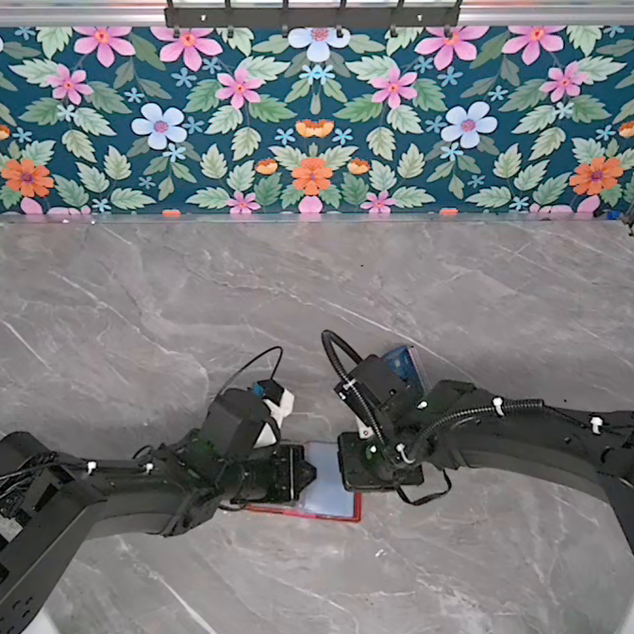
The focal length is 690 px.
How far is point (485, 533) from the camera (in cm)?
88.2
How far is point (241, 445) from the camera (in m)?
0.728
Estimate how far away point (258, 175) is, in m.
1.201
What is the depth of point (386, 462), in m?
0.779
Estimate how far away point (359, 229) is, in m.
1.223
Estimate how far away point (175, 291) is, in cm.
114.0
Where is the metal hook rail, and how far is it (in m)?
(286, 19), 0.944 m
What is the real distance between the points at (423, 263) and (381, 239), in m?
0.084
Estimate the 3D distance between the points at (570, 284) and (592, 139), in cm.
24.4
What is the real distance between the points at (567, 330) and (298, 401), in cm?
44.2
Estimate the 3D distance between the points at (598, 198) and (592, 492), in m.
0.839
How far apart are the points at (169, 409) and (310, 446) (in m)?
0.212
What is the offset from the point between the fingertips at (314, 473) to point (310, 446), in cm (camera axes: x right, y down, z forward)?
-0.3, -2.7, 3.3
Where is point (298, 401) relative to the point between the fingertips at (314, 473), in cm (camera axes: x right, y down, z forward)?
-1.8, -7.7, 10.0
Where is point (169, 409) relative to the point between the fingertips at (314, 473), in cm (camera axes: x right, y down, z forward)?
-20.4, -6.7, 8.5
